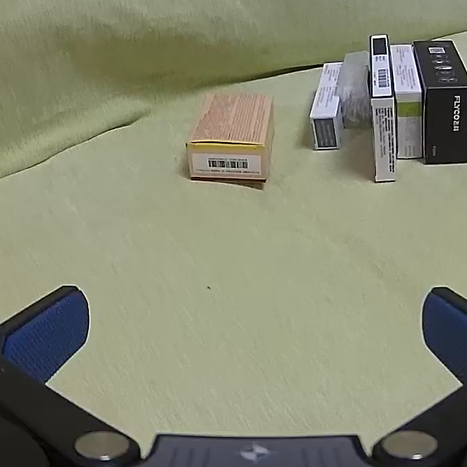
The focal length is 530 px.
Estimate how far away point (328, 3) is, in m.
0.668
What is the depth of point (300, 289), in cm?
35.8
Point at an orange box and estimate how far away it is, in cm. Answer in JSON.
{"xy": [230, 138], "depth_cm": 47.9}
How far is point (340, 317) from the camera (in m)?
0.332
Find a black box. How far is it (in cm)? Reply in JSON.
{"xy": [448, 87], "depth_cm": 43.1}
